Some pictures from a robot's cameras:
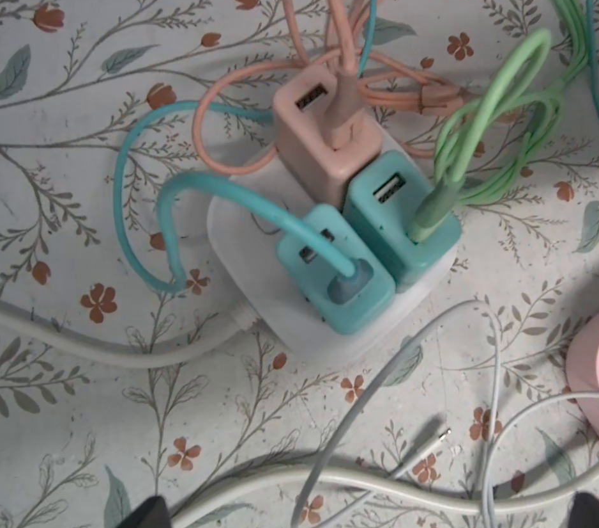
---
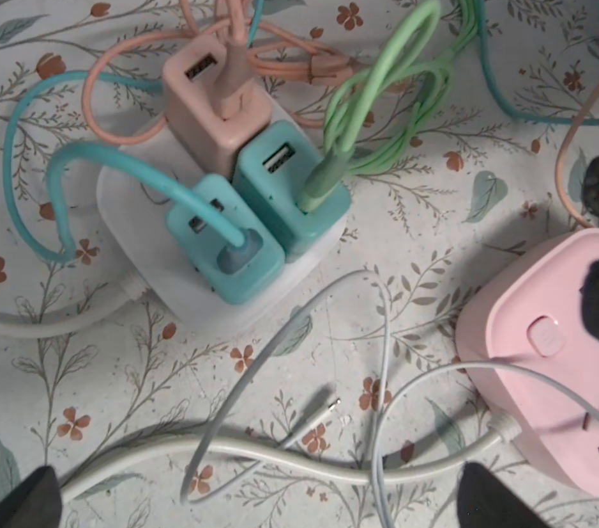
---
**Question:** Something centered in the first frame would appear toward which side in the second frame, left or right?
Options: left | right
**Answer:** left

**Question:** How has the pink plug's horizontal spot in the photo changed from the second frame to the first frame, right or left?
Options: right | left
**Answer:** right

